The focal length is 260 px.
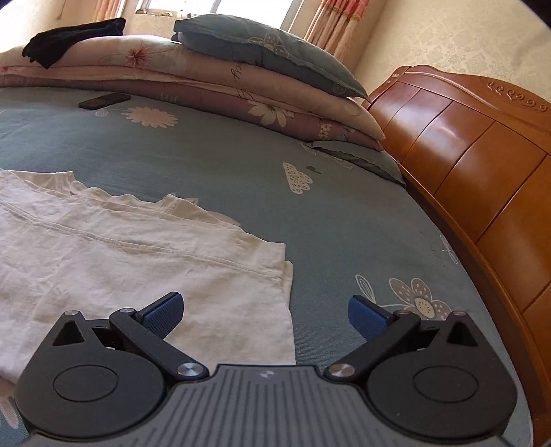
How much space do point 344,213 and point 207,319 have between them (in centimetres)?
37.0

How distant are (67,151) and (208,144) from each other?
297 mm

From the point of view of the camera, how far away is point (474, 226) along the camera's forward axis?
0.56 m

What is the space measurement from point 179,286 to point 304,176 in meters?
0.42

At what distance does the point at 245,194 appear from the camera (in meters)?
0.41

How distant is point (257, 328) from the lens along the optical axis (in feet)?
0.73

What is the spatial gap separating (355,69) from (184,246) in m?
2.35

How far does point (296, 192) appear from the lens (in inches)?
19.09

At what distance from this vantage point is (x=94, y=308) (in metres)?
0.18

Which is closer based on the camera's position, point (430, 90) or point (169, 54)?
point (169, 54)

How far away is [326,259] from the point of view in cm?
36.4

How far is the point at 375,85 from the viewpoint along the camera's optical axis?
1.53m

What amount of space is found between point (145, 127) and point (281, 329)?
0.51m

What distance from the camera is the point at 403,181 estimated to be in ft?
2.91

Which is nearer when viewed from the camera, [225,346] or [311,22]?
[225,346]

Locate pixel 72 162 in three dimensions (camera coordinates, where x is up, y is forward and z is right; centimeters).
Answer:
(11.8, 31.0, -31.2)

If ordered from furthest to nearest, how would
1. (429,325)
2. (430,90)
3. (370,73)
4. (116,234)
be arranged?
(370,73)
(430,90)
(116,234)
(429,325)

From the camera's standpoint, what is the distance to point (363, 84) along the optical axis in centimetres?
170.2

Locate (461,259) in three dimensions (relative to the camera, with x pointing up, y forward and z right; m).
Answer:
(-0.065, 0.576, 0.553)

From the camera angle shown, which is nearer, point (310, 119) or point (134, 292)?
point (134, 292)

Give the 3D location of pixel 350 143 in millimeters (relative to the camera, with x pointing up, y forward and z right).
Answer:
(332, 844, 297)

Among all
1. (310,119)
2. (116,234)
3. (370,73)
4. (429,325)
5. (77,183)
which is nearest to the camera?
(429,325)

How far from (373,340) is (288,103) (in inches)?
32.74
